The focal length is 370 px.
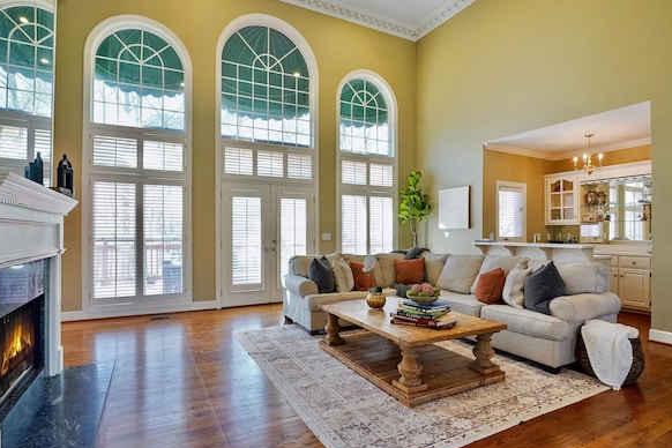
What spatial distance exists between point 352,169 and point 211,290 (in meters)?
3.33

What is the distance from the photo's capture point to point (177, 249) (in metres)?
5.68

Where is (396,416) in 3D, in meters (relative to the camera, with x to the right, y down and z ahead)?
(0.39, 1.25, 2.40)

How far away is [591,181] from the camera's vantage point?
6.34 meters

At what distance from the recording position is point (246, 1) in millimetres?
6218

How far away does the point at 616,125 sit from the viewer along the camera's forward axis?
202 inches

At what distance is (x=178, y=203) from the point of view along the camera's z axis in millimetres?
5699

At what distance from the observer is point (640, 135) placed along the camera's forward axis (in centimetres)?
563

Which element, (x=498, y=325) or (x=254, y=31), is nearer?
(x=498, y=325)

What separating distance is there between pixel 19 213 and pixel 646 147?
7732 millimetres

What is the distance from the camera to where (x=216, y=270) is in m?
5.91

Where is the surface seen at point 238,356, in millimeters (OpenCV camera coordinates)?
(-952, 1294, 3640)

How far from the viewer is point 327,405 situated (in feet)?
8.43

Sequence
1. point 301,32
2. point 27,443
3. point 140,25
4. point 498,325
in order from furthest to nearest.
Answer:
point 301,32, point 140,25, point 498,325, point 27,443

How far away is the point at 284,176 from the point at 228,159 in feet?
3.17

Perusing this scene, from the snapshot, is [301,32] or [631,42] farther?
[301,32]

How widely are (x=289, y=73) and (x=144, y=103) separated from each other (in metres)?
2.43

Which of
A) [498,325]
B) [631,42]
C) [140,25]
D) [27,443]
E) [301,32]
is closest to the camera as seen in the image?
[27,443]

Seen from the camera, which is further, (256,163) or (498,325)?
(256,163)

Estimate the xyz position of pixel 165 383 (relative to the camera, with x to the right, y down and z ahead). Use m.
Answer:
(-1.38, 1.30, 3.02)

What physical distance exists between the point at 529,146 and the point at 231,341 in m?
5.75

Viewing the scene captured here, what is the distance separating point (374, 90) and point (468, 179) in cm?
266

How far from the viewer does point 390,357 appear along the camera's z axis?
10.9ft
